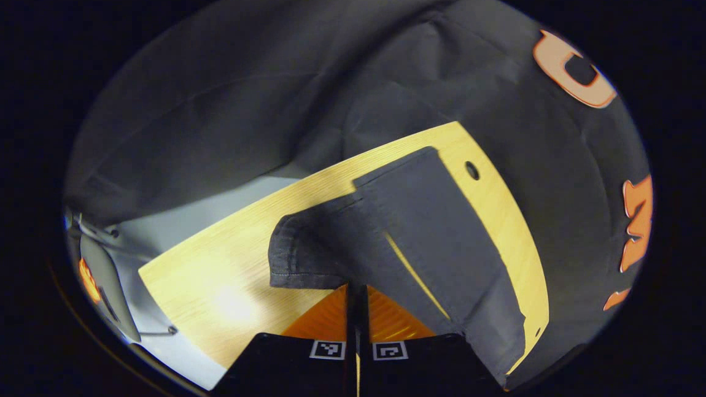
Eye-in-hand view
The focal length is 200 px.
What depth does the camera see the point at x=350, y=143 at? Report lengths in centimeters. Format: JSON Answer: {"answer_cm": 82.0}
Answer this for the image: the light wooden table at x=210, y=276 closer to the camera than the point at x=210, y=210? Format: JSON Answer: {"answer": true}
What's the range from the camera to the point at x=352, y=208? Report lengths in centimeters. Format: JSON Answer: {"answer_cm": 28.6}
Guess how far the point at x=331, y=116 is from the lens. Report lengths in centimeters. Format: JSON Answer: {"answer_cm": 72.1}
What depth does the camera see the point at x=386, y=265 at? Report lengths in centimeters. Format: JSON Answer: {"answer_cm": 26.6}
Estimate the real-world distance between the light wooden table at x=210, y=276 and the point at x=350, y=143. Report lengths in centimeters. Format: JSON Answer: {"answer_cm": 76.3}
